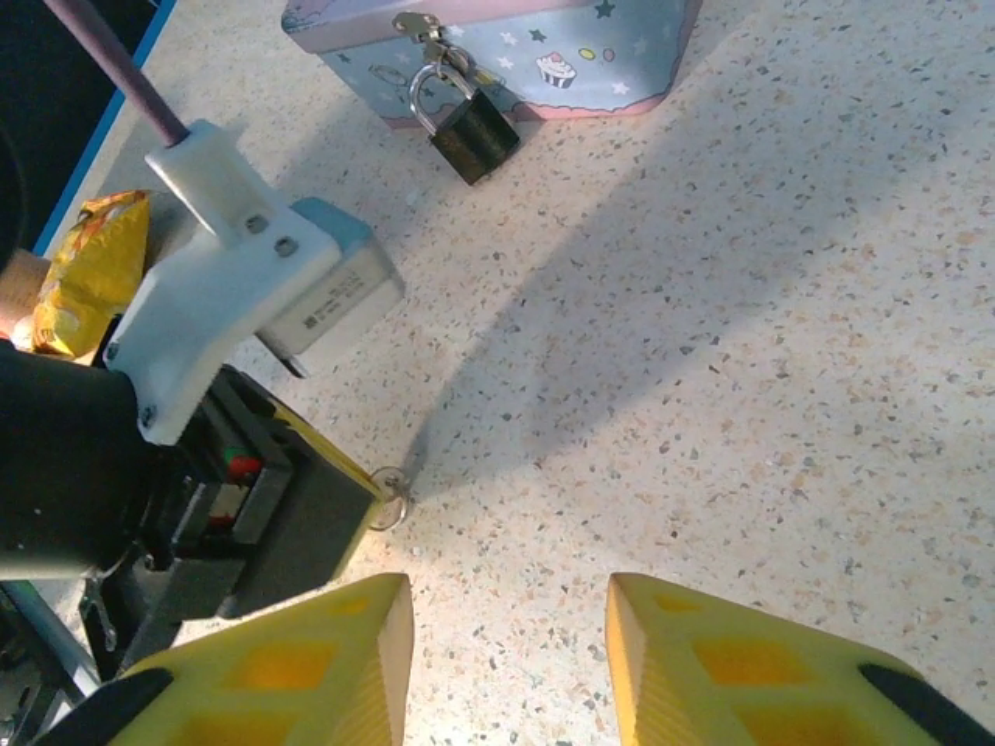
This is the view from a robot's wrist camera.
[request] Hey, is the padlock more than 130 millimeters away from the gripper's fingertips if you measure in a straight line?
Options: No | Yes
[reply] Yes
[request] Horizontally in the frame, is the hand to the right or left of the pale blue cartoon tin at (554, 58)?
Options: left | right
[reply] left
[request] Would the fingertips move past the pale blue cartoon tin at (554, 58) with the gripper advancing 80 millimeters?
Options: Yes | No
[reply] No
